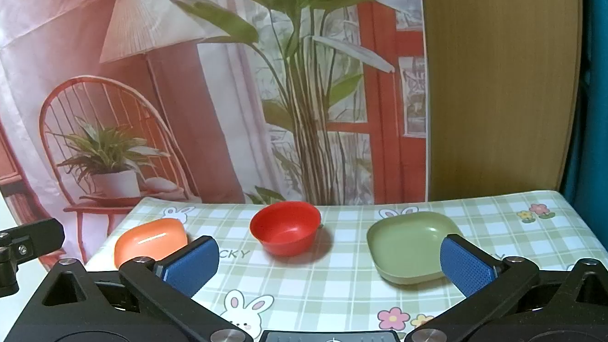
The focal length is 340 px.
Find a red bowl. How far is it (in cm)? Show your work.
Position in the image: (286, 227)
Endpoints: (249, 229), (317, 229)
Size in the image = 317 - 249 = 68 px
Physical size ≈ 11.6 cm
Depth = focal length × physical size / size in the image = 340 × 11.6 / 68 = 58.0 cm
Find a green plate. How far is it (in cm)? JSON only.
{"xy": [410, 251], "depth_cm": 53.2}
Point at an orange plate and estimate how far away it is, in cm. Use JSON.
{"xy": [151, 241], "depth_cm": 59.1}
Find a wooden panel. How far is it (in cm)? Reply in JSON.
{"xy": [496, 20], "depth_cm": 52.2}
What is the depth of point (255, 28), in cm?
55.5
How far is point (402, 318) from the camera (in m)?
0.415
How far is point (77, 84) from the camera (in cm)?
59.8
